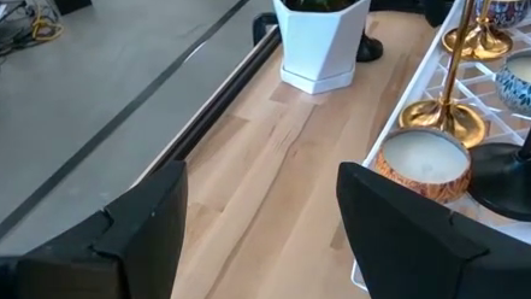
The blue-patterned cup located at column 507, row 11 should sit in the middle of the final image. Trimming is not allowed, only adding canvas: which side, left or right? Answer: right
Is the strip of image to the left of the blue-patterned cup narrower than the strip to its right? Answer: no
